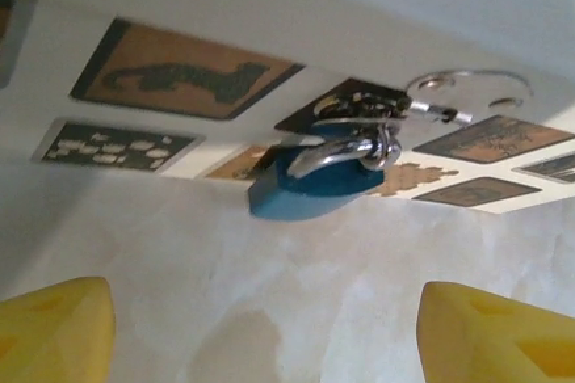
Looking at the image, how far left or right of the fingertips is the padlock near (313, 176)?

10 millimetres right

